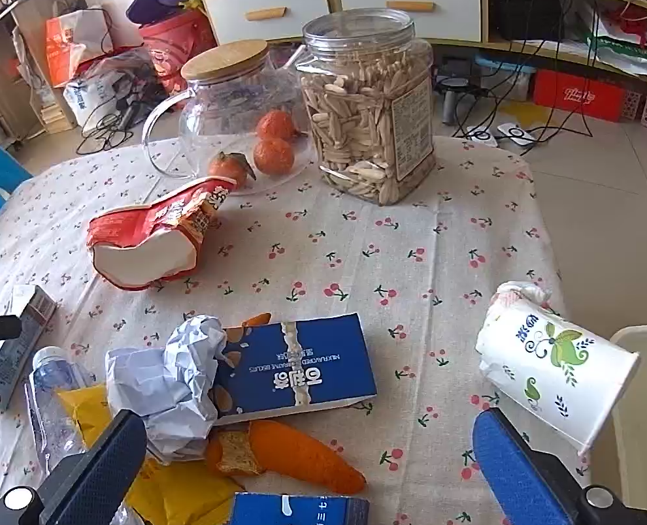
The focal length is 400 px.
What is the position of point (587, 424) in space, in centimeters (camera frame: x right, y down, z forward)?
(12.6, 7.3, 14.9)

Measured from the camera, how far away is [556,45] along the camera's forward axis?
0.814 meters

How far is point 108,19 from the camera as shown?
1337 millimetres

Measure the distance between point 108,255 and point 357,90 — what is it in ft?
0.743

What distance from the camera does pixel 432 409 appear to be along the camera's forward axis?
22.2 cm

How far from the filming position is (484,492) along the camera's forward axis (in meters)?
0.185

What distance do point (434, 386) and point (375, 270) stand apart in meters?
0.100

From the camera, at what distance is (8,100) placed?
1.579 m

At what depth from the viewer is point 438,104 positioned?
39.45 inches

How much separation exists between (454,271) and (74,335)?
320 mm

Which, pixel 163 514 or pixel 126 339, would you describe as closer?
pixel 163 514

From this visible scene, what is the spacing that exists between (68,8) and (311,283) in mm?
1917

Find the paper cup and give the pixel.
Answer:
(554, 373)

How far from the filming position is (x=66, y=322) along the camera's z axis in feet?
1.026

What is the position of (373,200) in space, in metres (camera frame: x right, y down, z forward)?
(0.043, -0.053, 0.343)

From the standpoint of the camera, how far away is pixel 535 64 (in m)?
0.913

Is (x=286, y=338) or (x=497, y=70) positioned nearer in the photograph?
(x=286, y=338)

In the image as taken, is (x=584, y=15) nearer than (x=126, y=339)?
No
